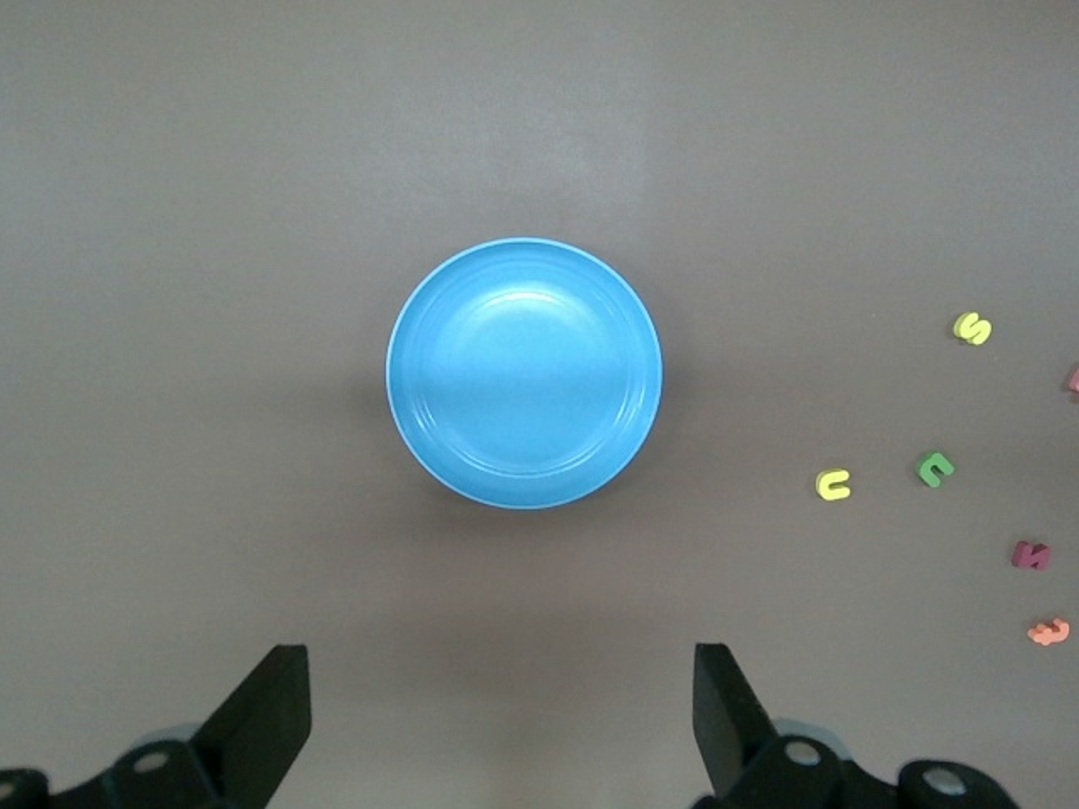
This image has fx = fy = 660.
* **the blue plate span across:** 0.195 meters
